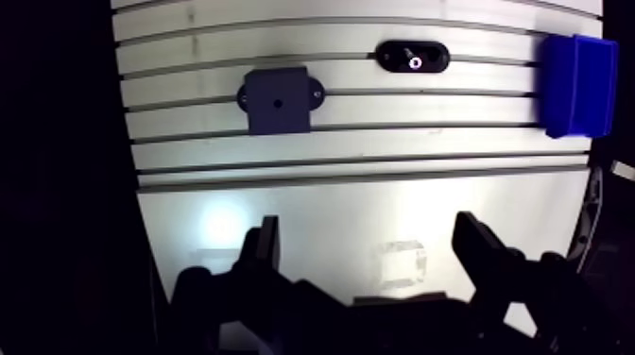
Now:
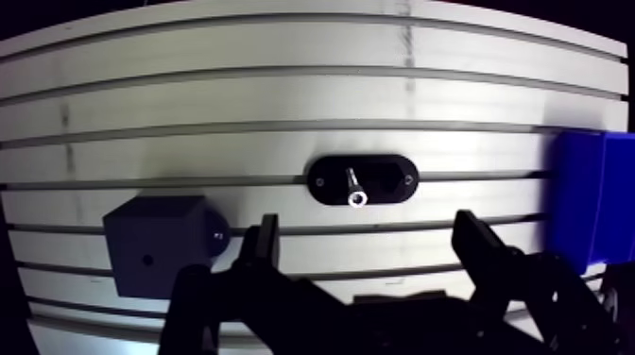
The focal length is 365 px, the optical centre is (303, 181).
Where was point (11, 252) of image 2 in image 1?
[126, 132]
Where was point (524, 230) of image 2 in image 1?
[524, 103]
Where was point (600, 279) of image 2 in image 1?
[586, 156]
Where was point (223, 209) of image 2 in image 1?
[319, 76]
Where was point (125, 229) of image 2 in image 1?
[261, 83]
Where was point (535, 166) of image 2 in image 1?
[529, 58]
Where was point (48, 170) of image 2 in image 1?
[173, 57]
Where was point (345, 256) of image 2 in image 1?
[402, 110]
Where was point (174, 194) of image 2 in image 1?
[283, 66]
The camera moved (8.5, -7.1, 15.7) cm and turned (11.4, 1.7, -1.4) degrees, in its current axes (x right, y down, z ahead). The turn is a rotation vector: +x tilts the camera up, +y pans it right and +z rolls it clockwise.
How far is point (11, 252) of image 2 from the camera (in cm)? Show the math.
In image 1: (126, 132)
Lens distortion: too large to triangulate
Depth by eye: about 34.0 cm
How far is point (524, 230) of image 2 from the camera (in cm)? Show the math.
In image 1: (524, 103)
Lens distortion: too large to triangulate
Depth by eye: about 35.6 cm
